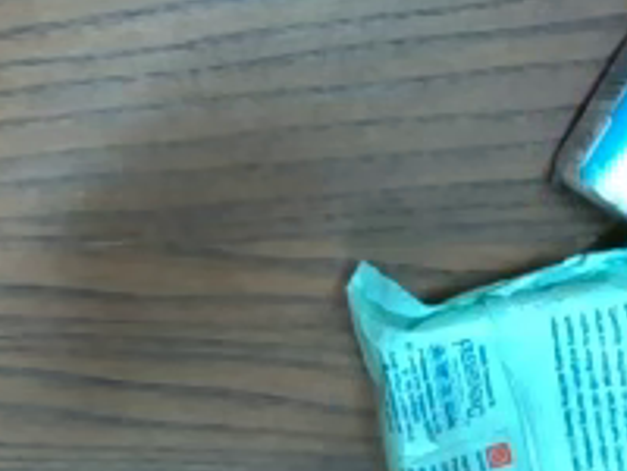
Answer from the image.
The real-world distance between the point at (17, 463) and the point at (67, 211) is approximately 67 mm.
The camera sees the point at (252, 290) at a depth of 254 mm.
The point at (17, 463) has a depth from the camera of 253 mm.
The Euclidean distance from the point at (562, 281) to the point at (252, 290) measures 71 mm.
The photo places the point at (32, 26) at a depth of 244 mm.
